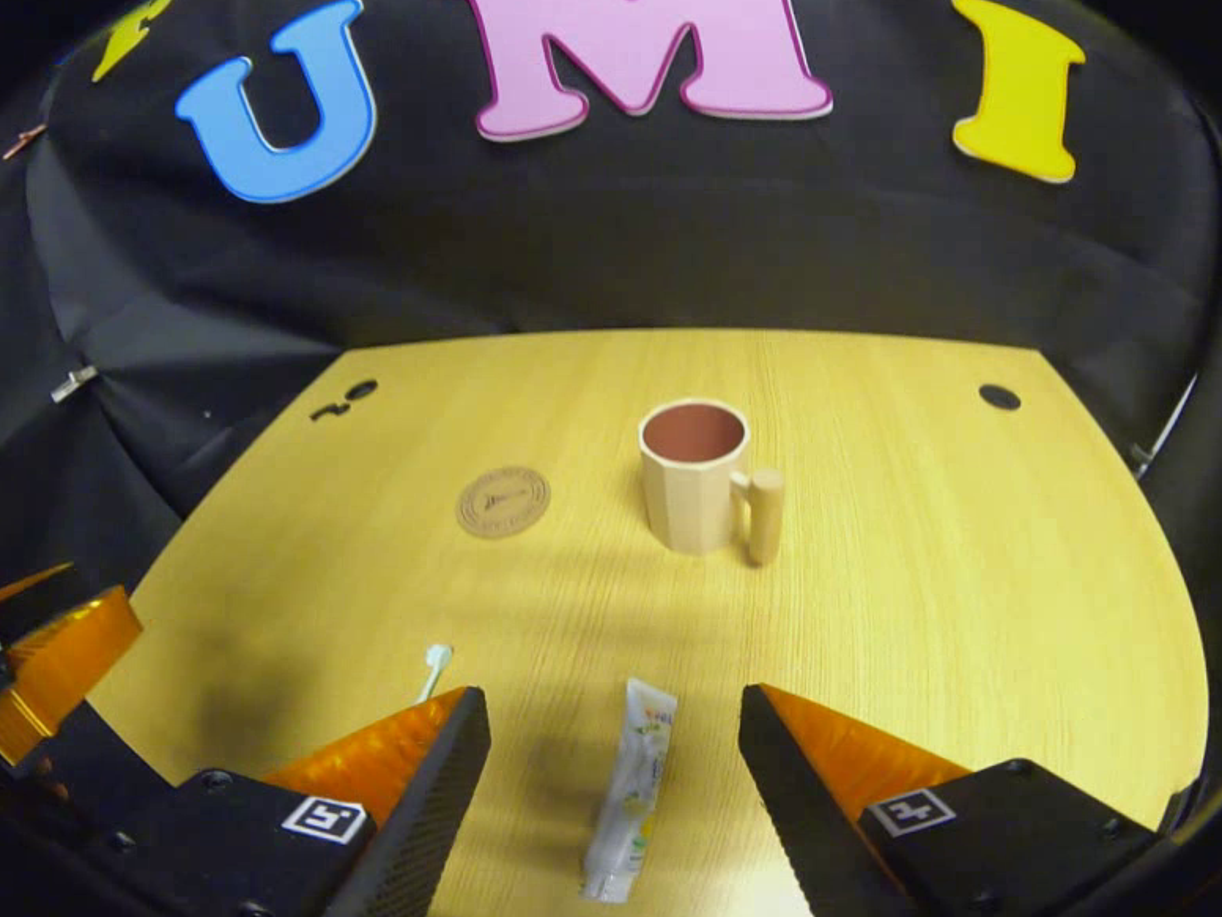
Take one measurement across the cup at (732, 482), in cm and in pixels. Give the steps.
Actual size ~ 9.4 cm
Edge pixels: (643, 482), (783, 482)
Size in the image = 783 - 643 = 140 px
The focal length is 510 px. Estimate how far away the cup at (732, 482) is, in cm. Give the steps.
Depth = focal length * actual size / size in the image = 510 * 9.4 / 140 = 34.2 cm
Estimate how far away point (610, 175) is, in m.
0.46
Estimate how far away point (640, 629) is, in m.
0.33
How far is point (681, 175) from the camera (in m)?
0.45
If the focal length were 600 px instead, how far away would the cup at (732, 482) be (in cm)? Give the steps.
Depth = focal length * actual size / size in the image = 600 * 9.4 / 140 = 40.3 cm
